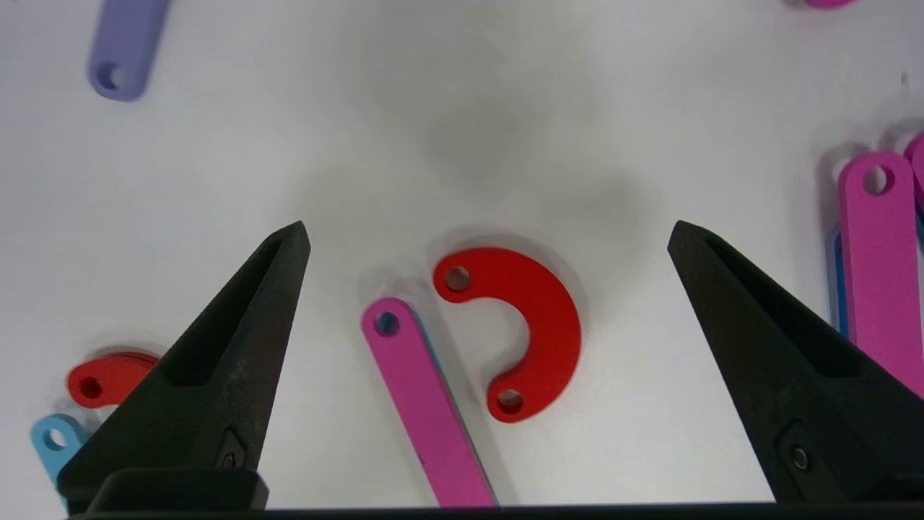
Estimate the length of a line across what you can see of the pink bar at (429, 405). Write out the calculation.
Physical size ≈ 2.0 cm
Edges: (401, 418), (449, 397)
Size in the image = √((449 - 401)² + (418 - 397)²) = 52 px
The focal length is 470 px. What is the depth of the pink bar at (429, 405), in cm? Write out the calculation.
Distance = focal length · physical size / size in the image = 470 · 2.0 / 52 = 18.1 cm
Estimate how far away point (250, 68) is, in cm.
17.2
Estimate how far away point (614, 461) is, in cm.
18.1
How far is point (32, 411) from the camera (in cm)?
20.2
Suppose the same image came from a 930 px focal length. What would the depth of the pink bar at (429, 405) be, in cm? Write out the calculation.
Distance = focal length · physical size / size in the image = 930 · 2.0 / 52 = 35.8 cm
